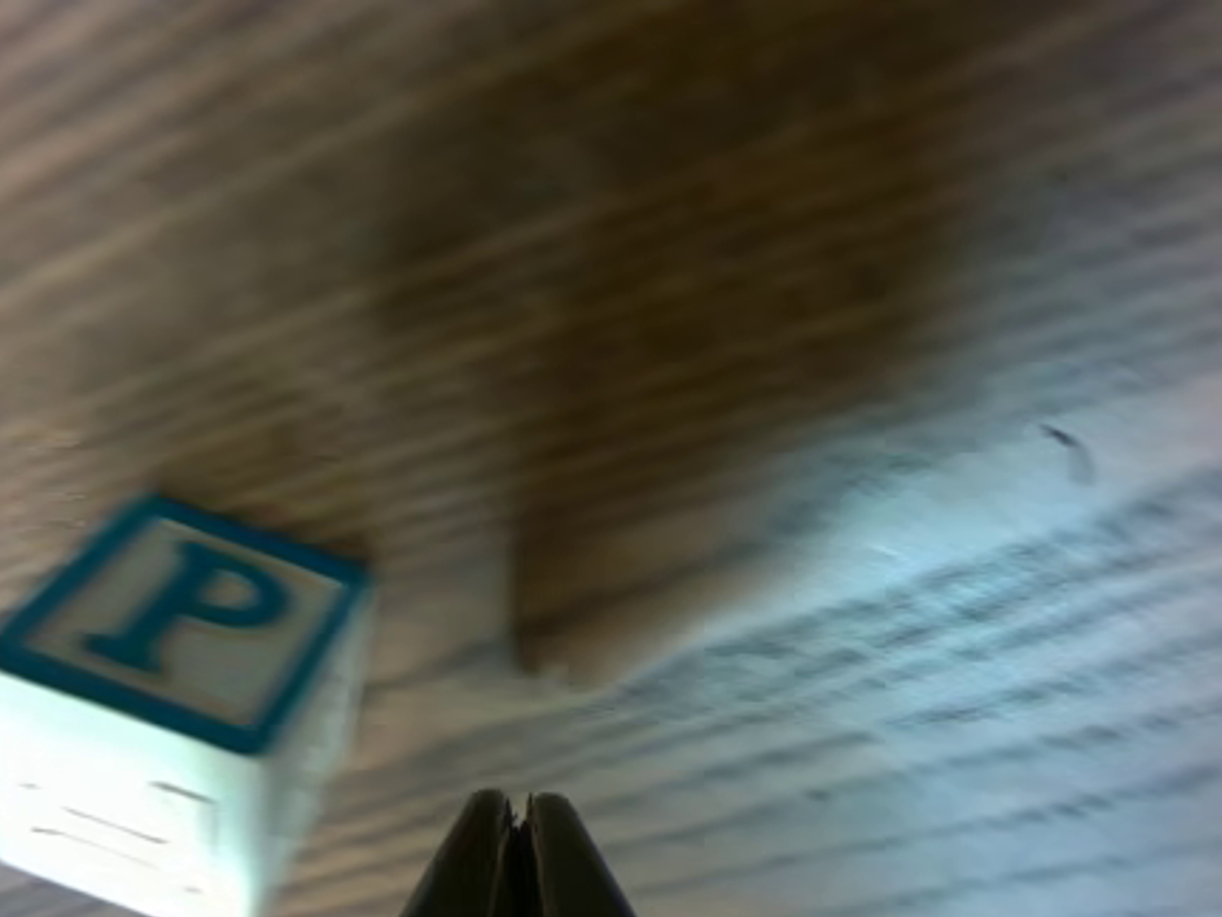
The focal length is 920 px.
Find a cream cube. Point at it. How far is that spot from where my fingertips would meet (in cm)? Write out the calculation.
Where the fingertips would meet: at (512, 842), depth ≈ 9.5 cm
Cream cube: at (162, 683), depth ≈ 8.5 cm
Ahead = object depth - fingertip depth = 8.5 - 9.5 = -1.0 cm
Right of the fingertips ≈ -3.3 cm
Down from the fingertips ≈ -1.8 cm
Straight-line distance = √(ahead² + right² + down²) = √((-1.0)² + (-3.3)² + (-1.8)²) = 3.9 cm
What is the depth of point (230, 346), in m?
0.094
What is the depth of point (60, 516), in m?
0.112
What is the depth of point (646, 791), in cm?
11.3
